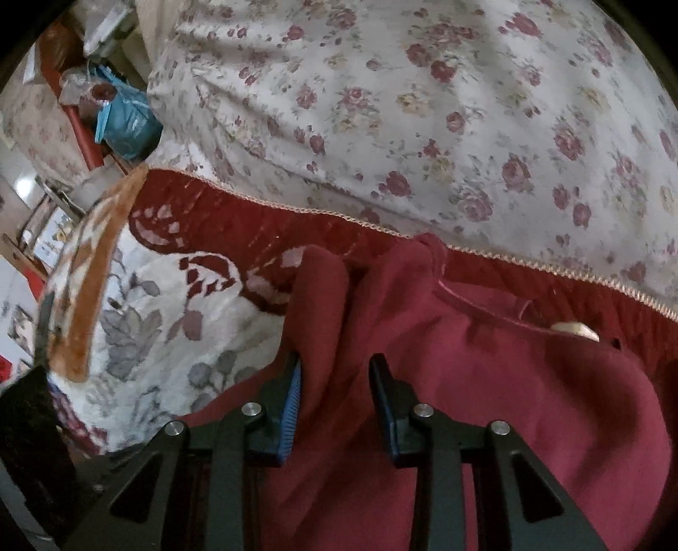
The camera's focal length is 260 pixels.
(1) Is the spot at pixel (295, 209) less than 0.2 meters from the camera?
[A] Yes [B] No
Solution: [B]
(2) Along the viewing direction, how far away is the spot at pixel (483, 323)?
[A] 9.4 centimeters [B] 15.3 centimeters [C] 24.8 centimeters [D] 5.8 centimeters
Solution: [B]
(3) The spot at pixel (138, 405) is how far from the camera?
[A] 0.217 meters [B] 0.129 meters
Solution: [A]
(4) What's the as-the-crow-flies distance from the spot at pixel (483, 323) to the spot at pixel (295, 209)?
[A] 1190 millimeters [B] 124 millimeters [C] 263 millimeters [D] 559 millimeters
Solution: [C]
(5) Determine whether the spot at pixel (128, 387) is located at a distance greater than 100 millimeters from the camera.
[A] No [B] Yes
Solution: [B]
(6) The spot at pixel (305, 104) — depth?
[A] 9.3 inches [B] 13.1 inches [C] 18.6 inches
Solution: [A]
